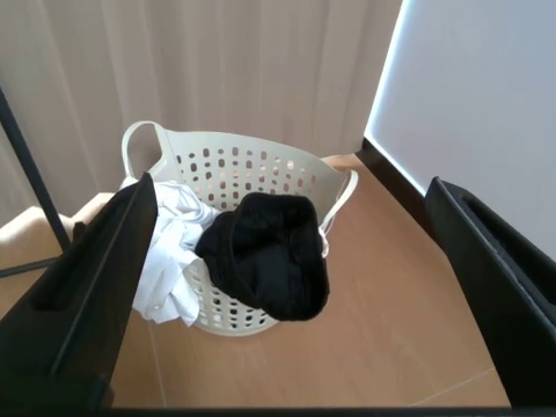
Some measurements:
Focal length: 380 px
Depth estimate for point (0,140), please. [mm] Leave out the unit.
914

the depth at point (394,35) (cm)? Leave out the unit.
114.8

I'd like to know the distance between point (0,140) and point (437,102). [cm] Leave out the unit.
115.1

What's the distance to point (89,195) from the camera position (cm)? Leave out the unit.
110.1

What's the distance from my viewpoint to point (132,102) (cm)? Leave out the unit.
95.3

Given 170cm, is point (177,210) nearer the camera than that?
yes

